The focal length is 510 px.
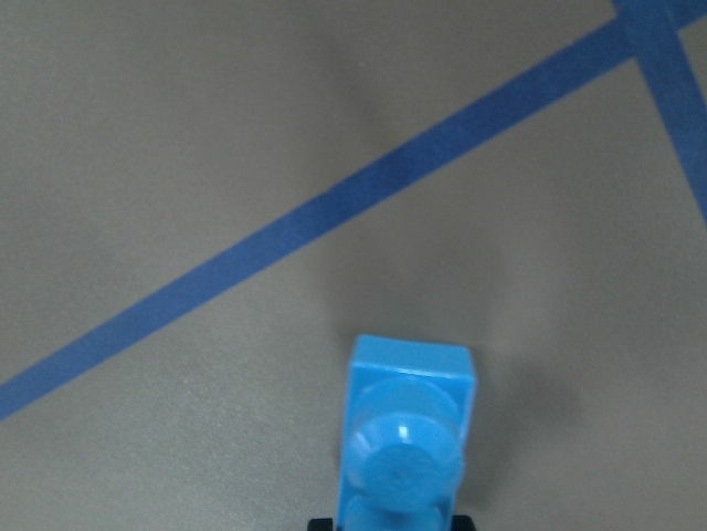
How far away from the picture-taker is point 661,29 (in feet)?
0.404

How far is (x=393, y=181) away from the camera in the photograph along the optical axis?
0.138m

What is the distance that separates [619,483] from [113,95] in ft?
0.610

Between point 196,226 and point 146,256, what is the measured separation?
0.060 feet

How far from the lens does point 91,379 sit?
16.4cm

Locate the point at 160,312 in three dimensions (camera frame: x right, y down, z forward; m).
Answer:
(-0.058, 0.013, 0.155)

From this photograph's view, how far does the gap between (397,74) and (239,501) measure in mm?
144

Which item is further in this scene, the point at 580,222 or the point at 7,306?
the point at 7,306

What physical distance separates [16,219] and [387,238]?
10.9 cm

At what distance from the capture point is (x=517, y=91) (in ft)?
0.423

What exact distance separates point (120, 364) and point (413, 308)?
9.3cm

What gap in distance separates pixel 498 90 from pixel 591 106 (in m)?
0.024

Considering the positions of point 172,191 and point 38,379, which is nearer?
point 172,191

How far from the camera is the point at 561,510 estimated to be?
0.535 feet

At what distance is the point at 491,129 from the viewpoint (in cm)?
13.2

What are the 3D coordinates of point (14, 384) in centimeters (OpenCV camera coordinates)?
(-11.1, 3.8, 16.7)

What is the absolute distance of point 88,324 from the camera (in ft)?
0.520

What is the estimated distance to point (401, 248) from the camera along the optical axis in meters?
0.143

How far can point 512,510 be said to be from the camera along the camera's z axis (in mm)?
165

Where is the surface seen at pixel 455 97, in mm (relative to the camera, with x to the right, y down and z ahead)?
(26, -43, 130)

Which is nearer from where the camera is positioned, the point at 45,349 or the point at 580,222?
the point at 580,222
